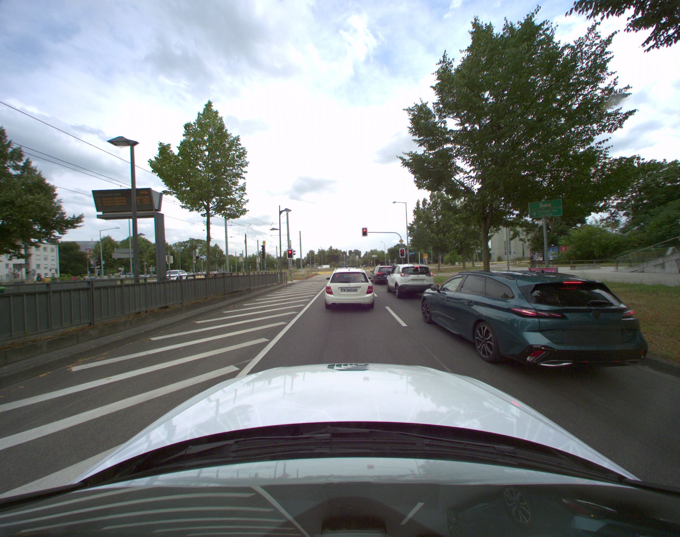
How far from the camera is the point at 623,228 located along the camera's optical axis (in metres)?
40.8

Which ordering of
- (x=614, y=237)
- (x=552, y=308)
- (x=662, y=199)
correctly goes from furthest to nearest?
1. (x=662, y=199)
2. (x=614, y=237)
3. (x=552, y=308)

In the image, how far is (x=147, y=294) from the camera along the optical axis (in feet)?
22.0

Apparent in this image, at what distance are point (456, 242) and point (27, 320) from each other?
4181cm

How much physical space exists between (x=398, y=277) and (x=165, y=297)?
8.85m

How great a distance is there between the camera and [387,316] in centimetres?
763

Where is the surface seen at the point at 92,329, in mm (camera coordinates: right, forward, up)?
(-5067, 5103, -1234)

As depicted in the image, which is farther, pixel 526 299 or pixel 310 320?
pixel 310 320

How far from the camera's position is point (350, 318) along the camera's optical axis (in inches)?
293

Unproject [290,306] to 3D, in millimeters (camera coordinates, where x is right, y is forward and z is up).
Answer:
(-2066, 9745, -1505)

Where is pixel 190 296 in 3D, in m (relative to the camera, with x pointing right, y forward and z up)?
(-5.19, 8.55, -0.97)

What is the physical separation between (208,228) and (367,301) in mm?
7374

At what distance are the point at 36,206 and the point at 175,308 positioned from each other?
24.1 metres

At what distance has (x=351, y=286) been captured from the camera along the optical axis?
8377 mm

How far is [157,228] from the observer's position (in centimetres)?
742

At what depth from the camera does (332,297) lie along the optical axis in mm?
8382

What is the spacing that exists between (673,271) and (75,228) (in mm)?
48862

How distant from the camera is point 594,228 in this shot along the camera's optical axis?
3928 centimetres

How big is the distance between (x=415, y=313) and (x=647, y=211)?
6089cm

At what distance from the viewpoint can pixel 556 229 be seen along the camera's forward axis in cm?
4954

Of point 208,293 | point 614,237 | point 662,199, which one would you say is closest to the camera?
point 208,293

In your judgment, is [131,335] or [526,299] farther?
[131,335]

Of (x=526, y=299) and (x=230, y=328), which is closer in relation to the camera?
(x=526, y=299)
